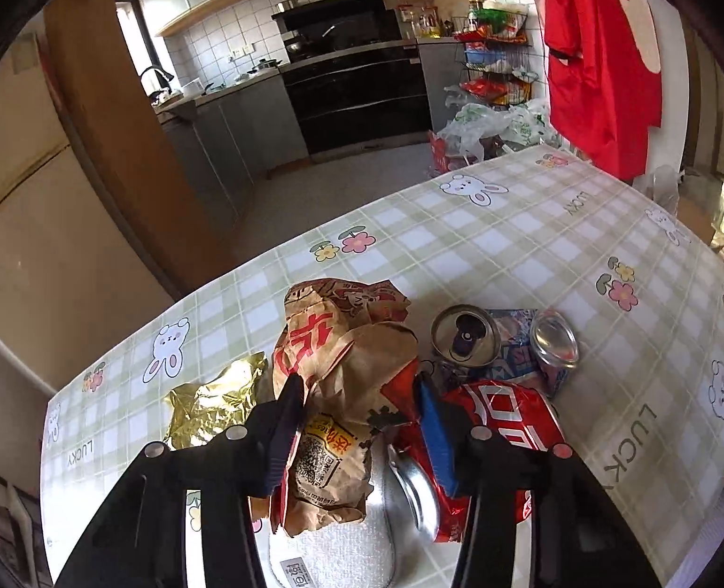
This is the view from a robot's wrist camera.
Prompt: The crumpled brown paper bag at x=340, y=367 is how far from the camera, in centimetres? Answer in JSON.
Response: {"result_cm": 10.6}

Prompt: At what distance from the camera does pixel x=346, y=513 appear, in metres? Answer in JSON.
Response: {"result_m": 0.097}

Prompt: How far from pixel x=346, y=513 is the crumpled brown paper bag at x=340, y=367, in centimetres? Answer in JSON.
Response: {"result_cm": 6.6}

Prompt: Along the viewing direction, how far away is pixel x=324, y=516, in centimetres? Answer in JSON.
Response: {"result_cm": 9.4}

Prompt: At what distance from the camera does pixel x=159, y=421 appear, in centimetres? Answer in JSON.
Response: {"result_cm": 23.2}

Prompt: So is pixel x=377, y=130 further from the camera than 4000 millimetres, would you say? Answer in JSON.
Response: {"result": false}

